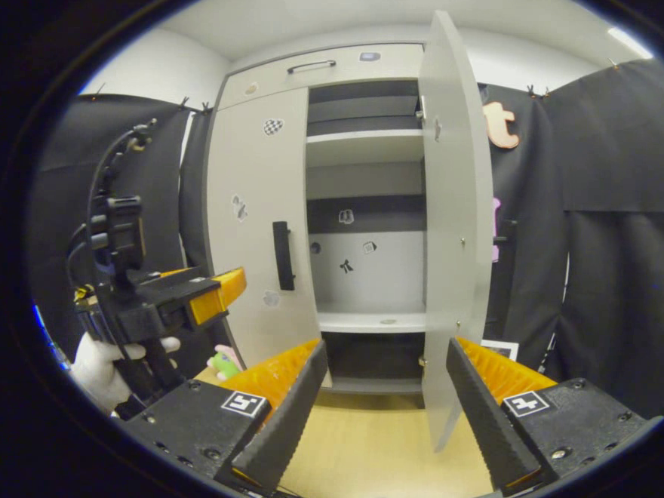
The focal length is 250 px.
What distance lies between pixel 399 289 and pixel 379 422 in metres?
0.490

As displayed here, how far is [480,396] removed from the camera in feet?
0.230

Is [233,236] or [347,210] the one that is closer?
[233,236]

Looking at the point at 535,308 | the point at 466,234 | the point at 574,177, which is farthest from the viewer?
the point at 535,308

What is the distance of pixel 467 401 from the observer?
0.083 meters

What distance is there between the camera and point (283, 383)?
0.325 feet

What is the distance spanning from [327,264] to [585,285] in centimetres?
107.6

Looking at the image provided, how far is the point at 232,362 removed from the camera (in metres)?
0.724

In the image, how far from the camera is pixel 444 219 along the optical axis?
0.272 metres

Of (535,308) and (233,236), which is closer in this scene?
(233,236)

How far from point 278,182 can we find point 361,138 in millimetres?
183

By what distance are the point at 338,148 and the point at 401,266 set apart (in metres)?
0.437

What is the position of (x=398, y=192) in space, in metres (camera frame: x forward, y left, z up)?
(0.656, -0.186, 0.187)

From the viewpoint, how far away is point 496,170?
0.771 meters

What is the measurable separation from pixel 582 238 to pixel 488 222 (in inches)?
38.77

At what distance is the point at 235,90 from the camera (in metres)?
0.446

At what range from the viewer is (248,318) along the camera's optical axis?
0.534m

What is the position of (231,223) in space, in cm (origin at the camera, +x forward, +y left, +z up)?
(49.1, 22.0, 6.0)

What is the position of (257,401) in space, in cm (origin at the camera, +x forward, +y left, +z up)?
(7.4, 3.3, -6.6)

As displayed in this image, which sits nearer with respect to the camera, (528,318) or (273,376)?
(273,376)

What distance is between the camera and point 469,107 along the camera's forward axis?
143 millimetres

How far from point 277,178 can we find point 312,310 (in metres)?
0.309

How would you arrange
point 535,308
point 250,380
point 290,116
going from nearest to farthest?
point 250,380
point 290,116
point 535,308
